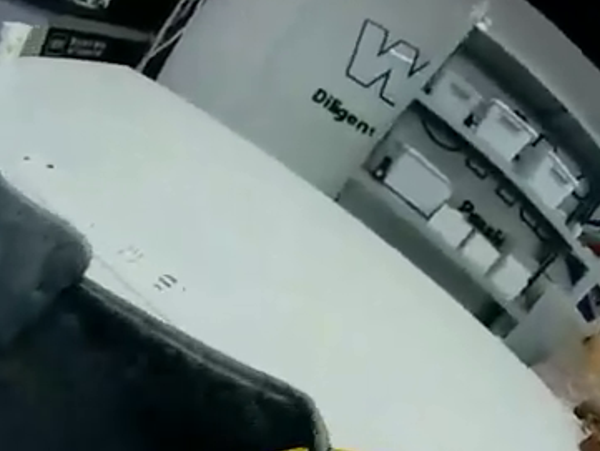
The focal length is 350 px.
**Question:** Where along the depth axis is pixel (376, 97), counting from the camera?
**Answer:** 234 centimeters

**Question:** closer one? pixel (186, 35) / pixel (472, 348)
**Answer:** Pixel (472, 348)

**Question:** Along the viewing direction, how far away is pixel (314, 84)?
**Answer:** 241 centimeters

